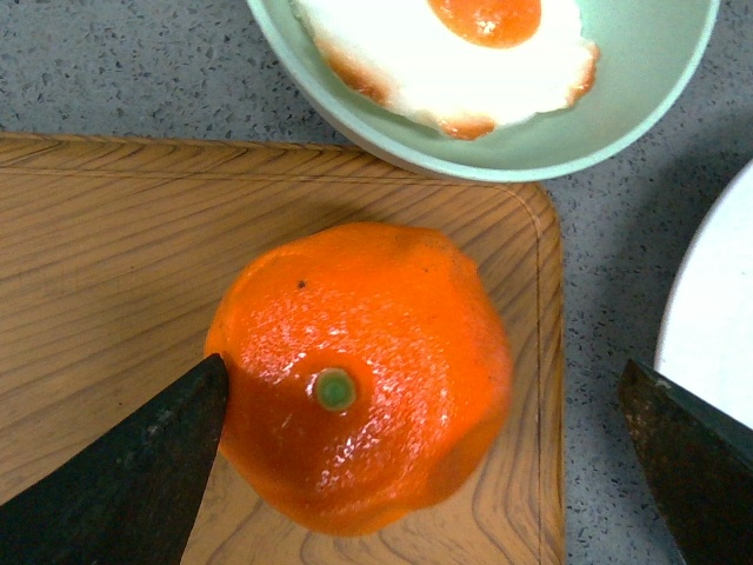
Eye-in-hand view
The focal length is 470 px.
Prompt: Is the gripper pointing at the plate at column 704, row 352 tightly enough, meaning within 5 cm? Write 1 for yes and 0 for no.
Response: 0

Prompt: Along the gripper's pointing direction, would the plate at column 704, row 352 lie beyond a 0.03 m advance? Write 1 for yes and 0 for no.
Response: 1

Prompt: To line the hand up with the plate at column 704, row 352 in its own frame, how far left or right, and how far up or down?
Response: 10.1 cm to the right, 3.0 cm down

